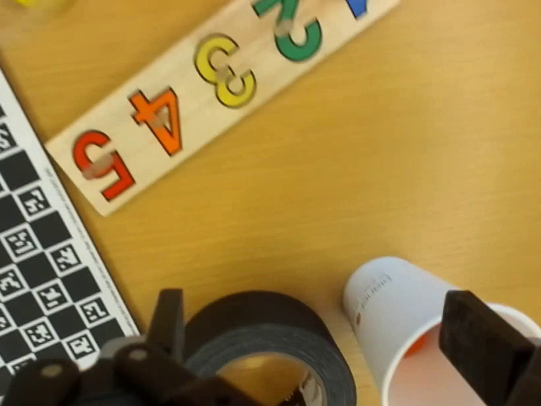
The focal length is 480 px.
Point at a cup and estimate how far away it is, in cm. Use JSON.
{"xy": [395, 294], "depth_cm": 27.1}
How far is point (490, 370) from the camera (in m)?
0.132
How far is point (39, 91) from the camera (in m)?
0.284
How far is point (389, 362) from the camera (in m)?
0.234
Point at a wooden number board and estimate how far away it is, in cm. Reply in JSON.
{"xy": [266, 38], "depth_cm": 27.2}
